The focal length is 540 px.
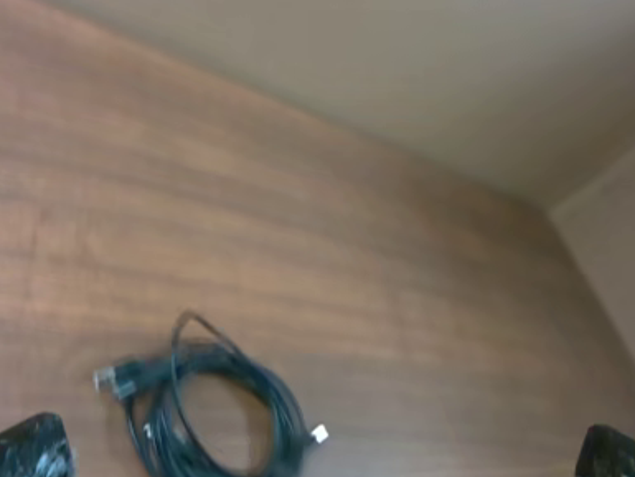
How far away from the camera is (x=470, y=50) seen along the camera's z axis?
0.758m

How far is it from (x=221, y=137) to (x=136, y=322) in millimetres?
274

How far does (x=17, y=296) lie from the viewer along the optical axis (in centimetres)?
37.3

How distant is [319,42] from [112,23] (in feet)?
0.817

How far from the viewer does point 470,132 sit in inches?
35.12

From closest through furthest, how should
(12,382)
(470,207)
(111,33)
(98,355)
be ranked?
1. (12,382)
2. (98,355)
3. (111,33)
4. (470,207)

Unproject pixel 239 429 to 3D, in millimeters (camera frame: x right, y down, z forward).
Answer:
(-59, 147, 408)

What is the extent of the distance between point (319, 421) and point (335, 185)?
33.2 centimetres

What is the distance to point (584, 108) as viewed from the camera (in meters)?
0.899

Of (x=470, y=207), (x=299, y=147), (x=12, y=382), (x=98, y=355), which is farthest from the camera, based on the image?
(x=470, y=207)

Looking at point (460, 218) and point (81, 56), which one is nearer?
point (81, 56)

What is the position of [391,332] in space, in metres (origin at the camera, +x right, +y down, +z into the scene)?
(0.082, 0.103, 0.582)

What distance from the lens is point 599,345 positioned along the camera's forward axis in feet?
2.877

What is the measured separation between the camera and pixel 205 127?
612 mm

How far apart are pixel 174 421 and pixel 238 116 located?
39.9cm

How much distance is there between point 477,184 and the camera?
98.3 cm

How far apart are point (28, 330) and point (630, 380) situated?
2.947 feet

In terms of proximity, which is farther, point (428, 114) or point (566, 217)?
point (566, 217)

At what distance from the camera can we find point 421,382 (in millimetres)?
562

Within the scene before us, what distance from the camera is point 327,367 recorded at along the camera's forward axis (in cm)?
49.9

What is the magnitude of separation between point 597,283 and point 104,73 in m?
0.927

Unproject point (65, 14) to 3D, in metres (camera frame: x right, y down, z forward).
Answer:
(-0.273, -0.243, 0.591)

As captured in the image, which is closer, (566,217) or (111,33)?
(111,33)
